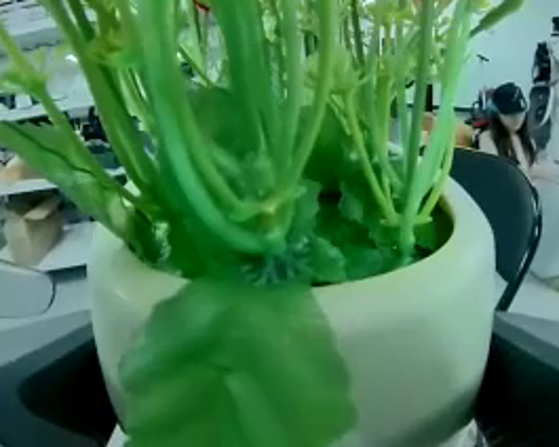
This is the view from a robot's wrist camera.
Please compare the spot at (79, 275) and the spot at (509, 165) and say which is nearer to the camera. Answer: The spot at (509, 165)
Quick one: depth of the spot at (545, 247)? Answer: 118.6 cm
Tell me how much more distant the spot at (47, 207) is than the spot at (494, 207). Answer: 118.2 cm
Is the spot at (81, 85) nearer the camera than the spot at (486, 205), or is it the reverse? Answer: The spot at (486, 205)
Could you work out the distance between the spot at (545, 247) and the spot at (494, 207)? Answer: 104.3 cm
